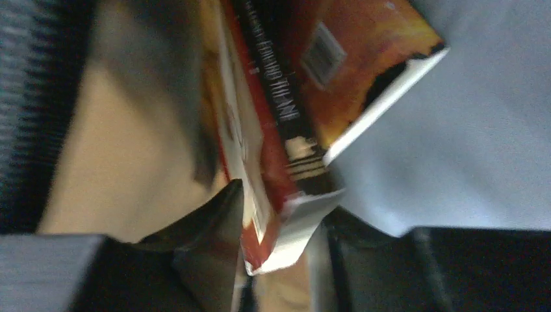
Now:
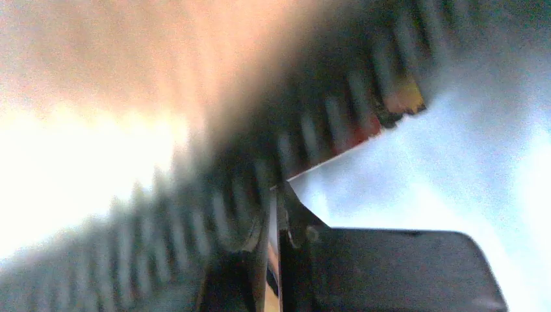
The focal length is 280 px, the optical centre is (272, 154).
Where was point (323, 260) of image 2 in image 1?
on the gripper
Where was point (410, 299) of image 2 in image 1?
on the gripper
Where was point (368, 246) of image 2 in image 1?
on the gripper
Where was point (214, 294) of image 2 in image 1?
on the gripper
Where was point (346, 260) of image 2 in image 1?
on the gripper
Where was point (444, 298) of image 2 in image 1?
on the gripper
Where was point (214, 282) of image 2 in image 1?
on the gripper
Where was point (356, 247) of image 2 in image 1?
on the gripper
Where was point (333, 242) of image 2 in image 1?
on the gripper
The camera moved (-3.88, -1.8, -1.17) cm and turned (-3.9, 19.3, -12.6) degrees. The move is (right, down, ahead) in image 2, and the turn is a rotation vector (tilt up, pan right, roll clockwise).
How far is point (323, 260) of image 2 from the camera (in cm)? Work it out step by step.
In image 1: it moves with the camera, so can't triangulate
Estimated depth ~ 3.4 cm
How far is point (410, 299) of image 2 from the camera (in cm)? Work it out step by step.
In image 1: it moves with the camera, so can't triangulate
Estimated depth ~ 2.9 cm
